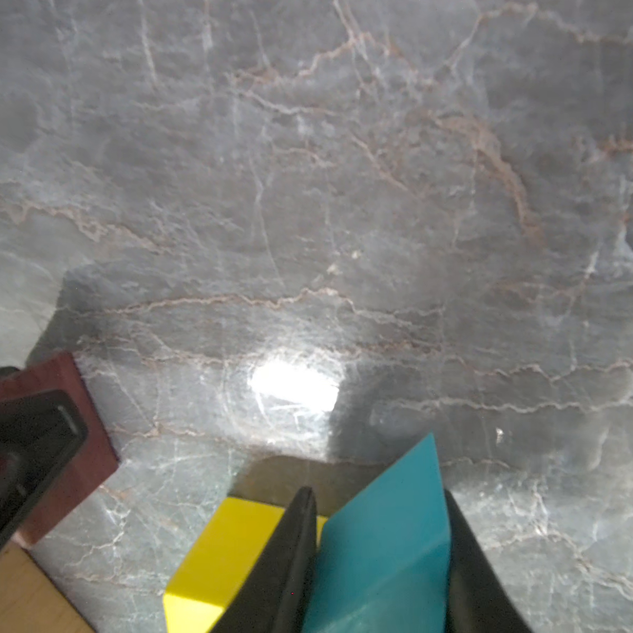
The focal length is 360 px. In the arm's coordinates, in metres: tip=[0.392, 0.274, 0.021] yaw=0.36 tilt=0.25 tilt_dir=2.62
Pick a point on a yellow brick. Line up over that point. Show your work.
Yellow brick: at (209, 578)
Where the gripper would land: (369, 510)
Error right in the image ≈ -0.039 m
Error up in the image ≈ -0.013 m
Image right, in the arm's axes = (cos(yaw), sin(yaw)) = (cos(0.36), sin(0.36)) = (0.936, 0.352)
Image up, in the arm's axes = (-sin(yaw), cos(yaw)) = (-0.352, 0.936)
Move = error right × image right + error up × image up = -0.039 × (0.936, 0.352) + (-0.013) × (-0.352, 0.936) = (-0.032, -0.026) m
Goal = tip + move = (0.392, 0.274) + (-0.032, -0.026) = (0.360, 0.248) m
Length of the move = √((-0.032)² + (-0.026)²) = 0.041 m
Already lined up (within 0.02 m)? 0.041 ≥ 0.02, so no
